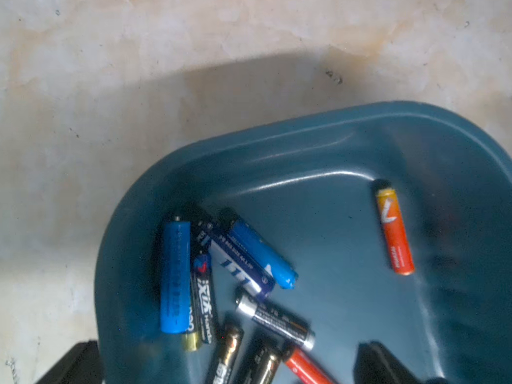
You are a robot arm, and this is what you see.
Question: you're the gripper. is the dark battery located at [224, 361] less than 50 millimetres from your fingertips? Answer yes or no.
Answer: no

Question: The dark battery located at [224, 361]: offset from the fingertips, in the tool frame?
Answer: 0.6 centimetres left, 6.9 centimetres down and 4.7 centimetres forward

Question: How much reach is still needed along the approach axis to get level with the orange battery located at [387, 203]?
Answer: about 8.9 centimetres

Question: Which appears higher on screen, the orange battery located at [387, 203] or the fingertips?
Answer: the orange battery located at [387, 203]

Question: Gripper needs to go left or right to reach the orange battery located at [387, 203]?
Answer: right

